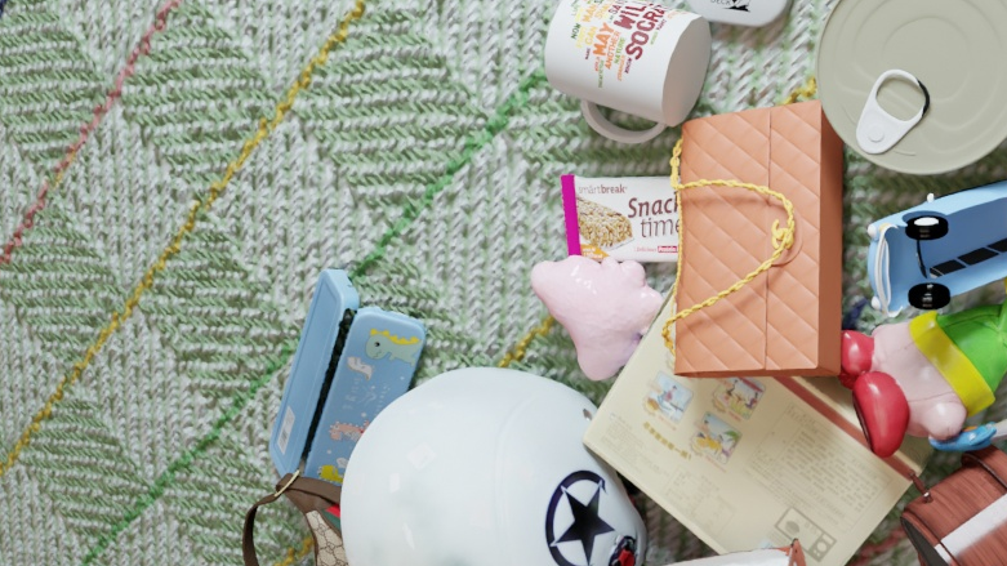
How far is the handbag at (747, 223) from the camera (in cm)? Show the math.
Opposite edges: (763, 107), (759, 375)
Physical size: about 17.5 cm
Size in pixels = sqrt((763 - 759)^2 + (375 - 107)^2) = 268 px
Focal length: about 1180 px
Depth = focal length * physical size / size in pixels = 1180 * 17.5 / 268 = 77.1 cm
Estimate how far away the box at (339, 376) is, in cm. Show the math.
Opposite edges: (345, 272), (281, 477)
Physical size: about 18.5 cm
Size in pixels = sqrt((345 - 281)^2 + (477 - 272)^2) = 215 px
Depth = focal length * physical size / size in pixels = 1180 * 18.5 / 215 = 101.5 cm
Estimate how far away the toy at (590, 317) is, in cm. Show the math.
Opposite edges: (541, 262), (611, 377)
Physical size: about 10.0 cm
Size in pixels = sqrt((611 - 541)^2 + (377 - 262)^2) = 135 px
Depth = focal length * physical size / size in pixels = 1180 * 10.0 / 135 = 87.4 cm
